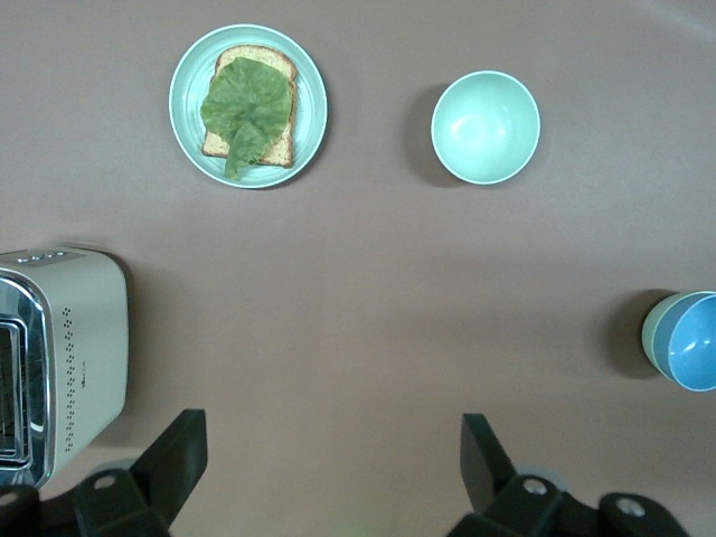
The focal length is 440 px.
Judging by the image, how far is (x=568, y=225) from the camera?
607 mm

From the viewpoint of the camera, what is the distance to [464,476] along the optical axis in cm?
14.5

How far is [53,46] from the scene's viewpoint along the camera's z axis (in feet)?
1.803

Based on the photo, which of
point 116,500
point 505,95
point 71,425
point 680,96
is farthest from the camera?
point 680,96

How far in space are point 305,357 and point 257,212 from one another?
0.217m

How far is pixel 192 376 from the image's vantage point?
627 mm

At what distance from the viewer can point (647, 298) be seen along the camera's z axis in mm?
626

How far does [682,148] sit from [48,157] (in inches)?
33.88

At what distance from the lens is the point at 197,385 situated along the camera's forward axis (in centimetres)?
62.9

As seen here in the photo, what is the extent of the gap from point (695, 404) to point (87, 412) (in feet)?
2.780

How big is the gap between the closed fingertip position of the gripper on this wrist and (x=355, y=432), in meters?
0.513

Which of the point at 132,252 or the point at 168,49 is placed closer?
the point at 168,49

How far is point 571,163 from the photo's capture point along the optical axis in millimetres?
593

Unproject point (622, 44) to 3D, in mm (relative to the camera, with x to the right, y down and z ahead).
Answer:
(346, -304, 570)

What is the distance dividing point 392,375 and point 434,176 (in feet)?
0.951

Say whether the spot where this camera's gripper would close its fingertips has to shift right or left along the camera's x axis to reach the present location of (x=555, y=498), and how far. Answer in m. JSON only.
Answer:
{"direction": "right", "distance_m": 0.056}

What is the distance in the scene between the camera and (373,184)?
0.590 metres

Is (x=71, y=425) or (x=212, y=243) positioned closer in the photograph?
(x=71, y=425)

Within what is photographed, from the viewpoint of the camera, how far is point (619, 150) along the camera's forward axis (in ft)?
1.942

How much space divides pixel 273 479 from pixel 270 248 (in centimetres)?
35.1

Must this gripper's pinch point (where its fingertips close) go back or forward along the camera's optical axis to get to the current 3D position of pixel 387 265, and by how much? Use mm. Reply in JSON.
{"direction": "forward", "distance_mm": 444}

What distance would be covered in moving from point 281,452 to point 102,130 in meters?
0.516

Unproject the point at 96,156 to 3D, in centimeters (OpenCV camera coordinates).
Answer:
(-35.3, -15.6, 57.3)

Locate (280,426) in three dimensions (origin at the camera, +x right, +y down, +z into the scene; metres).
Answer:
(-0.121, 0.228, 0.642)

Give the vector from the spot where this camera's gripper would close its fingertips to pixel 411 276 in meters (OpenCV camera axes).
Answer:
(0.080, -0.057, 0.448)

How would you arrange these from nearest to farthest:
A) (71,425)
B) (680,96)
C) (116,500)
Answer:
(116,500) → (71,425) → (680,96)

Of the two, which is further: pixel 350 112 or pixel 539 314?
pixel 539 314
